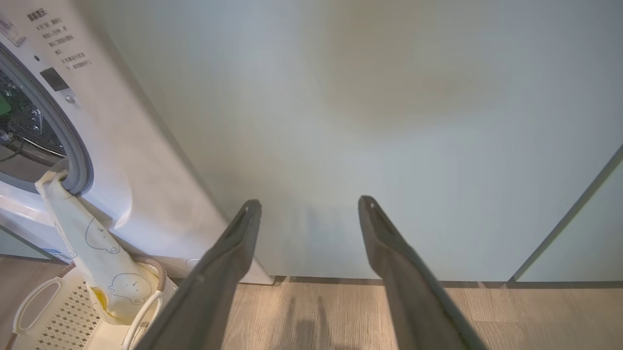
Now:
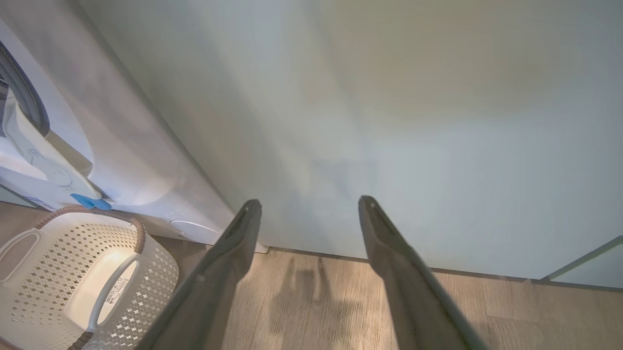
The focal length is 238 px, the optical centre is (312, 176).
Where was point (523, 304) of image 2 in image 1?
[502, 307]
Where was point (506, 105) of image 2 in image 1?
[427, 154]
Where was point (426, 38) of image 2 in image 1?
[370, 122]
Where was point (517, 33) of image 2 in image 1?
[420, 117]
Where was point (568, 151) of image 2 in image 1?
[479, 178]
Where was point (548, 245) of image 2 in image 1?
[499, 248]
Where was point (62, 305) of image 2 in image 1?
out of view
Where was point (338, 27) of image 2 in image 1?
[319, 119]
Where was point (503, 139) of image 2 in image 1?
[434, 174]
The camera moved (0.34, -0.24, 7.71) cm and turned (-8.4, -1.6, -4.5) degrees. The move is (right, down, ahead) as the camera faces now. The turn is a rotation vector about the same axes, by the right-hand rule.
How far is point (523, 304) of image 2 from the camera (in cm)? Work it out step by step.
In image 1: (502, 307)
Lens distortion: too large to triangulate
Estimated depth ~ 36.7 cm
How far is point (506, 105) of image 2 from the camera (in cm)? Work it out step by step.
In image 1: (427, 154)
Lens distortion: small
With the camera's turn undone = (427, 154) rotated by (8.4, 1.6, 4.5) degrees = (441, 127)
Shift in x = 441 - 506 = -65 px
Pixels from centre = 441 - 312 = 129 px
Depth = (focal length * move right - pixels from centre * move ahead) / shift = (238 * 0.34 - 129 * 7.71) / (-65) = (80.92 - 994.59) / (-65) = -913.67 / (-65) = 14.1 cm
